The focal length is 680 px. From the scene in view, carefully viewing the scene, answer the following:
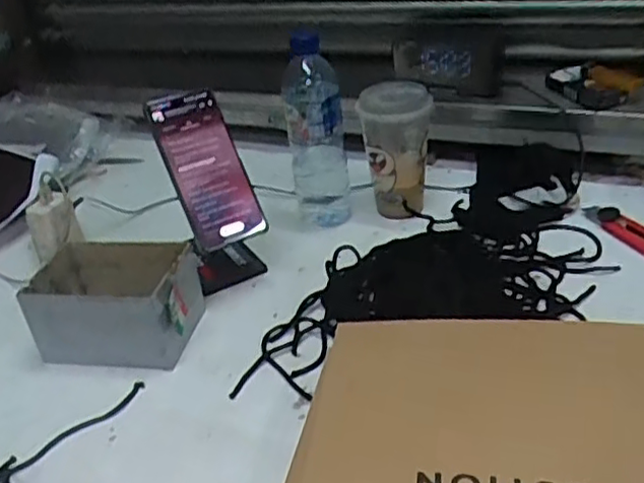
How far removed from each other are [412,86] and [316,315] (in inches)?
11.46

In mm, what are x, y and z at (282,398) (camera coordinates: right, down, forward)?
(-34, 135, 583)

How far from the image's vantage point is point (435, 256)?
706 mm

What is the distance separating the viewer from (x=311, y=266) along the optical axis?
2.359 feet

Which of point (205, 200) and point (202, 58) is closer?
point (205, 200)

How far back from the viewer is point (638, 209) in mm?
755

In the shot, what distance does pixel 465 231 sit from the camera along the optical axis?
2.480 feet

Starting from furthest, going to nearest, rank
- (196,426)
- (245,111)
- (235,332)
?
(245,111)
(235,332)
(196,426)

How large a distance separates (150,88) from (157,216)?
441mm

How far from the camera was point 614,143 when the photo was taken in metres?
0.815

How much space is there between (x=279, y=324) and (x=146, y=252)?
0.491 ft

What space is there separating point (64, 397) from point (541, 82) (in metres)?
0.663

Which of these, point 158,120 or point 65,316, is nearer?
point 65,316

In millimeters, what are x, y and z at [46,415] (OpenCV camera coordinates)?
(-244, 154, 601)

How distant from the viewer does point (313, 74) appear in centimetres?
77.0

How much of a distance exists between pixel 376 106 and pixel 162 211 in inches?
12.50

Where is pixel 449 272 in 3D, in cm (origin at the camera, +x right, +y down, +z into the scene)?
(12.9, 3.1, 68.8)

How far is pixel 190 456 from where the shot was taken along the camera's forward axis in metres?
0.542

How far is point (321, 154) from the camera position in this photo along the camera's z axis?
0.791 meters

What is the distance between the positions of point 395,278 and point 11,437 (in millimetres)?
378

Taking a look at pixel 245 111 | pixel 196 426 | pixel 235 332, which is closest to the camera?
pixel 196 426

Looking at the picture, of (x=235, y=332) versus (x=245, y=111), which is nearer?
(x=235, y=332)

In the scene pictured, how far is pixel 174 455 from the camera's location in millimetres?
546
